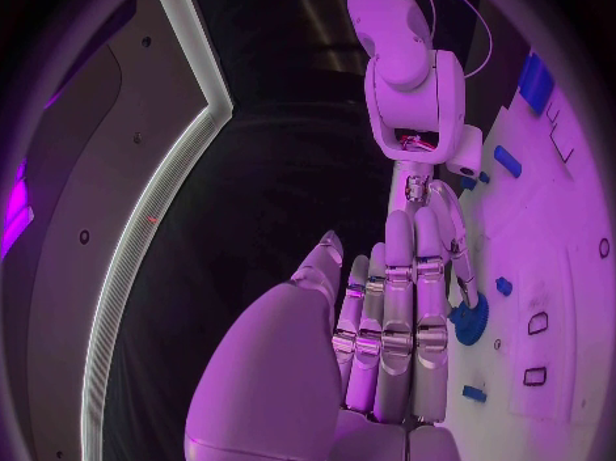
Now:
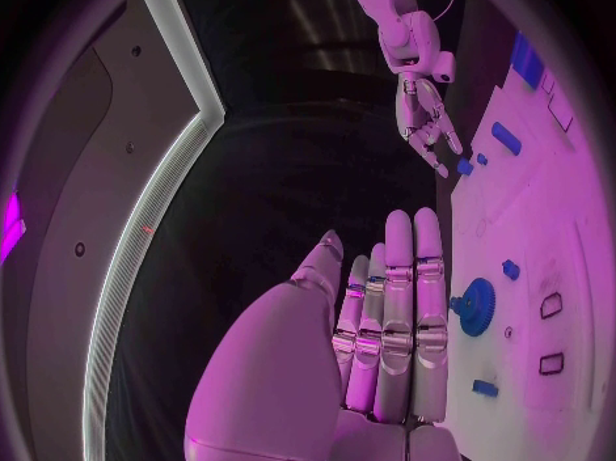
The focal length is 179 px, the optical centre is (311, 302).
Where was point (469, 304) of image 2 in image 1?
[464, 315]
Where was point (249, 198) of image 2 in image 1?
[255, 195]
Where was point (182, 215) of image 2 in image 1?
[187, 207]
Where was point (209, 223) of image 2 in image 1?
[214, 217]
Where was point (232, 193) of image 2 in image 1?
[238, 189]
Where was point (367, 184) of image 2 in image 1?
[372, 188]
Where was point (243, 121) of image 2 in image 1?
[250, 117]
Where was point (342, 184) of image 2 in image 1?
[347, 187]
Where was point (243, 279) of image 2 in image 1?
[246, 275]
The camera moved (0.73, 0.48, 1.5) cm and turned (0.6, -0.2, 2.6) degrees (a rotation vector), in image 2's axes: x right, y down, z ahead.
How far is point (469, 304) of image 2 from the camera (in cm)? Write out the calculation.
Same point in image 1: (464, 315)
Lens distortion: too large to triangulate
Depth ≈ 17.5 cm
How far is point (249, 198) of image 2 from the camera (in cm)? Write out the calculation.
Same point in image 1: (255, 195)
Lens distortion: too large to triangulate
Depth ≈ 72.2 cm
